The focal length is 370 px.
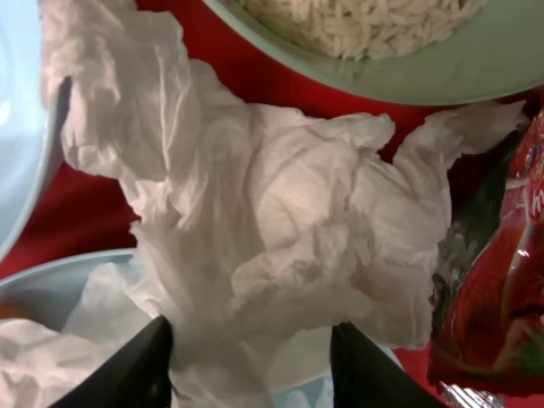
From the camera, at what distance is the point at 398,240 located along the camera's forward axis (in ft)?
0.310

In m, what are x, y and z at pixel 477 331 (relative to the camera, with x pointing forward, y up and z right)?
(0.101, -0.034, 0.055)

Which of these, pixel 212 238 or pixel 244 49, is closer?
pixel 212 238

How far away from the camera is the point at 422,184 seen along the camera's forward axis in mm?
100

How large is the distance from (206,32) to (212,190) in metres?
0.051

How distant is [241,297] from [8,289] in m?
0.076

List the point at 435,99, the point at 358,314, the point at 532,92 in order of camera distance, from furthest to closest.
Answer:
the point at 532,92, the point at 358,314, the point at 435,99

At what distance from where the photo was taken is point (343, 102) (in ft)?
0.374

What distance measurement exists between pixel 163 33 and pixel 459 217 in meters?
0.093

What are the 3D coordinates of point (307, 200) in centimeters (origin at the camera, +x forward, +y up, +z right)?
(9.0, 0.1, 0.9)

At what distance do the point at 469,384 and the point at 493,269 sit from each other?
0.113 feet

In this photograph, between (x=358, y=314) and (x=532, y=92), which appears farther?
(x=532, y=92)

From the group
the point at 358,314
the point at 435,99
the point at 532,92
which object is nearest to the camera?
the point at 435,99

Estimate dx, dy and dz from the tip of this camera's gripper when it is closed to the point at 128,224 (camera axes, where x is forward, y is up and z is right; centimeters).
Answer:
(2.2, 2.7, -4.1)

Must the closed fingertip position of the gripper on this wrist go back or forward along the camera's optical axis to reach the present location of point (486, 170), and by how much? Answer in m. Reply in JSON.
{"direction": "forward", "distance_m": 0.021}

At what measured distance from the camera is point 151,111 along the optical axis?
6.4 centimetres

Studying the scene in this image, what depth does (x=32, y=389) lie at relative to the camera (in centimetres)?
9.2

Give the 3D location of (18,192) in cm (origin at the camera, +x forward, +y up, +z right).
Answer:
(10.3, 0.3, -7.4)

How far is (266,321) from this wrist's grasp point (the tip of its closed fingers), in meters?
0.013

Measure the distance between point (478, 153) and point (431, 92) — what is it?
5.2cm

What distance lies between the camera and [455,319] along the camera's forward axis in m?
0.101

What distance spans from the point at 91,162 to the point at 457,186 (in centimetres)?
10.5

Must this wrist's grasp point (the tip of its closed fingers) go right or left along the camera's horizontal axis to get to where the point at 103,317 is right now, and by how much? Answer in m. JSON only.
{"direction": "left", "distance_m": 0.039}

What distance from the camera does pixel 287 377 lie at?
0.312 ft

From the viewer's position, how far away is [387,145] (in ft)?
0.388

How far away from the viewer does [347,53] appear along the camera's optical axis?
0.097 metres

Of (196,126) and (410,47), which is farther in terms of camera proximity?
(410,47)
